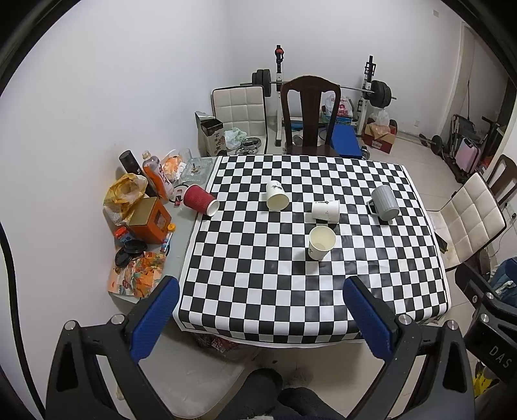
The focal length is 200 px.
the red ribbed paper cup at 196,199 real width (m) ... 0.072
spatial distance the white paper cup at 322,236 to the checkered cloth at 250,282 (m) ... 0.225
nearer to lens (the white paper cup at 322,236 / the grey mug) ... white paper cup
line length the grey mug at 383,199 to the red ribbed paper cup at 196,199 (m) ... 0.618
